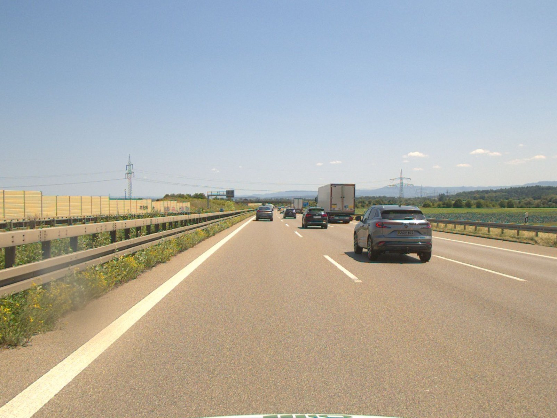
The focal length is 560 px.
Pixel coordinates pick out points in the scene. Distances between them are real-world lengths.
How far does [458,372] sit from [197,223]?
23.5 metres

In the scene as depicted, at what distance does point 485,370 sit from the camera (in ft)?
18.0

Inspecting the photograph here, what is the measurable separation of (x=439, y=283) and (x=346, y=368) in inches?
276

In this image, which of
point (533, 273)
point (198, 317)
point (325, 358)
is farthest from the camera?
point (533, 273)

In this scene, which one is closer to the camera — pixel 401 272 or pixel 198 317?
pixel 198 317

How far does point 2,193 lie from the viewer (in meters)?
59.5

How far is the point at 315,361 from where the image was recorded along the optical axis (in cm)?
580

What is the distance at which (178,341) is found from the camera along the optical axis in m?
6.53

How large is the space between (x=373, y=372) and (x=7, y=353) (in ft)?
12.3

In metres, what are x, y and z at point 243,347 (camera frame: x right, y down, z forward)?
(-0.38, 1.47, 6.25)

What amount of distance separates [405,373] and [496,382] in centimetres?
83

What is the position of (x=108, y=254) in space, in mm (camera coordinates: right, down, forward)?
(-3398, 871, 11254)

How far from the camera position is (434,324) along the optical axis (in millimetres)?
7616

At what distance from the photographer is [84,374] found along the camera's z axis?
5.24 m

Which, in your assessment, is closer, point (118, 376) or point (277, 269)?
point (118, 376)

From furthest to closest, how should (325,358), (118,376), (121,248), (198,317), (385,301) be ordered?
(121,248) → (385,301) → (198,317) → (325,358) → (118,376)

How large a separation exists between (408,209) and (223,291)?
22.1ft

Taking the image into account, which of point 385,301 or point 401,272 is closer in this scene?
point 385,301

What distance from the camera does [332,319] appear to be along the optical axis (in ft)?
25.7

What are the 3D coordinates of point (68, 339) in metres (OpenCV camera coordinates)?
(-2.43, 1.44, 6.50)

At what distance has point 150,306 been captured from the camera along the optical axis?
28.7ft

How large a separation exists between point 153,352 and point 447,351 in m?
3.19

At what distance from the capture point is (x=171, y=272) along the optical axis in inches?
514
